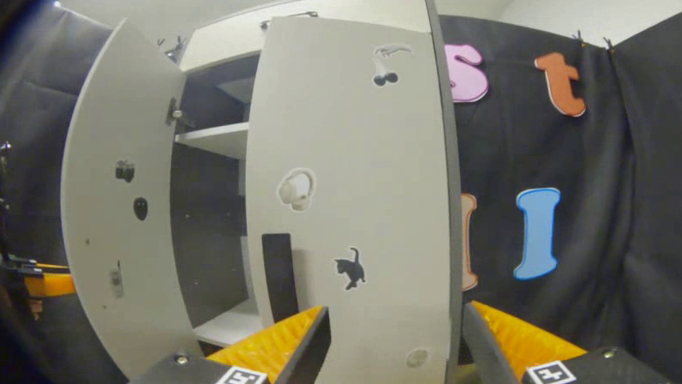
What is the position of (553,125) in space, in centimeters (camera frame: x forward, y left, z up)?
(64.6, -65.5, 24.7)

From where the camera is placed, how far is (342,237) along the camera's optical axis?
1.140 feet

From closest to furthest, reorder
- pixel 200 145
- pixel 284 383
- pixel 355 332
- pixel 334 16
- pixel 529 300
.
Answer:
pixel 284 383 → pixel 355 332 → pixel 334 16 → pixel 200 145 → pixel 529 300

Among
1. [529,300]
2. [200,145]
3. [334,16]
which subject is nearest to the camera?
[334,16]

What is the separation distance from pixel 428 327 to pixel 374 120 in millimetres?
338

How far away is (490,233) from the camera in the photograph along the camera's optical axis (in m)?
0.680

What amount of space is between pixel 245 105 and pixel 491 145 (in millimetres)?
710

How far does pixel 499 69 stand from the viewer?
0.681 metres

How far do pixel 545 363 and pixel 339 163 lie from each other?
320 mm

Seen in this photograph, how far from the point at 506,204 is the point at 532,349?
28.28 inches

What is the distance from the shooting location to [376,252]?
1.138 feet

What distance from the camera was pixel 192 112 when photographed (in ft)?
1.638

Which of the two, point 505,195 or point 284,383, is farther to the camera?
point 505,195

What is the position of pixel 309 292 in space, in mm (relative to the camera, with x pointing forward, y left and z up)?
(344, 46, -151)

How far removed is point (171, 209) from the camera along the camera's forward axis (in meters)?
0.454

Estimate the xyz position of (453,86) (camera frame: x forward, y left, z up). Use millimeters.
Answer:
(702, -318, 359)

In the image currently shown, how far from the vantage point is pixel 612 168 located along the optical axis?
22.65 inches

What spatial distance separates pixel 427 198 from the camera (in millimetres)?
348

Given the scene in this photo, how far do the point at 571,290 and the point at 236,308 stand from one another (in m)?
1.034

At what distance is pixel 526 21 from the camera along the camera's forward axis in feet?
4.265

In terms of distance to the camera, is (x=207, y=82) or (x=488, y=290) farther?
(x=488, y=290)

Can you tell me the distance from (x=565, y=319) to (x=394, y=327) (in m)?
0.793
